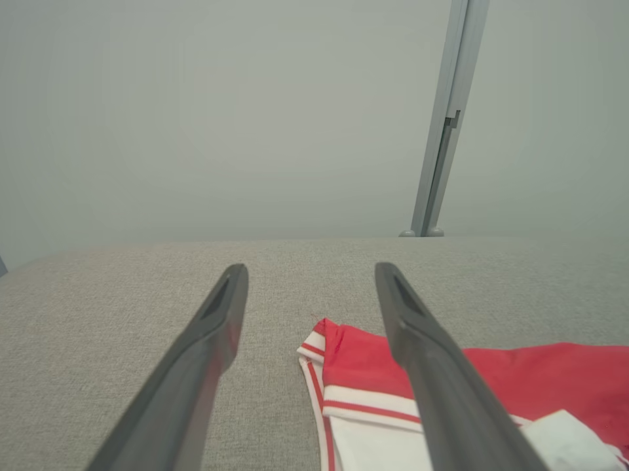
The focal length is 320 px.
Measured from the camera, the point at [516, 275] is 13.8 in away.
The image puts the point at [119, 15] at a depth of 21.4 in.
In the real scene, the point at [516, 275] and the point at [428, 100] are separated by 16.9 in, point to point.
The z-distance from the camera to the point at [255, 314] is 11.3 in.
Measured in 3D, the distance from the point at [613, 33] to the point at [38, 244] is 51.1 in.
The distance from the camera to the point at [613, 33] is 23.5 in.
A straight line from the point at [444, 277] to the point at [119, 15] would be 26.2 in long.
